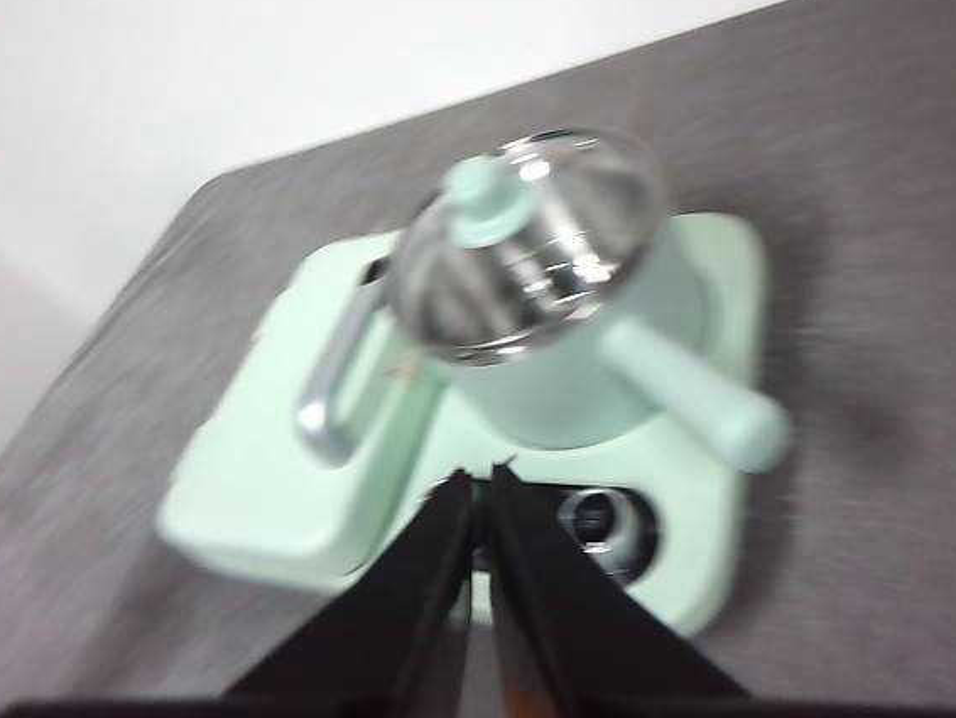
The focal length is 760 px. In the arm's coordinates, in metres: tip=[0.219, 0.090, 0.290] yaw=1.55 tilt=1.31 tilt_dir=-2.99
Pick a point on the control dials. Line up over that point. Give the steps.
Control dials: pixel (600, 521)
Where the gripper would land: below the image
Error right in the image ≈ -0.051 m
Error up in the image ≈ 0.128 m
Image right, in the arm's axes = (cos(yaw), sin(yaw)) = (cos(1.55), sin(1.55)) = (0.021, 1.000)
Image up, in the arm's axes = (-sin(yaw), cos(yaw)) = (-1.000, 0.021)
Move = error right × image right + error up × image up = -0.051 × (0.021, 1.000) + 0.128 × (-1.000, 0.021) = (-0.129, -0.048) m
New position = tip + move = (0.219, 0.090) + (-0.129, -0.048) = (0.090, 0.042) m
Length of the move = √((-0.129)² + (-0.048)²) = 0.138 m
Already lined up (within 0.02 m)? 0.138 ≥ 0.02, so no
